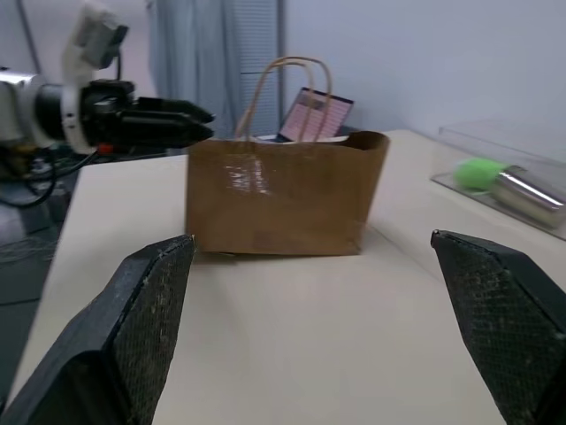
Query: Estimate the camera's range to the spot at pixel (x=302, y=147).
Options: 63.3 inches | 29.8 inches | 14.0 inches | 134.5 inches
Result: 14.0 inches
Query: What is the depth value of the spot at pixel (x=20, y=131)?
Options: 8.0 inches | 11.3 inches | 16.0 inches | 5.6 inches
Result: 11.3 inches
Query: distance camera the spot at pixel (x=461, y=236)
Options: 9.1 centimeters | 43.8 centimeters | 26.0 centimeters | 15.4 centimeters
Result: 9.1 centimeters
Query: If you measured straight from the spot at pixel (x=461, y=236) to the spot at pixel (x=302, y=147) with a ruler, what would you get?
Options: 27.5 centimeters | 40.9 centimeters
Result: 27.5 centimeters
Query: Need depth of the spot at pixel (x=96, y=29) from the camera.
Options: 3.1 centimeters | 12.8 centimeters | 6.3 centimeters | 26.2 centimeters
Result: 26.2 centimeters
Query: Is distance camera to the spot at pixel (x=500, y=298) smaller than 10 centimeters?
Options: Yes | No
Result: Yes
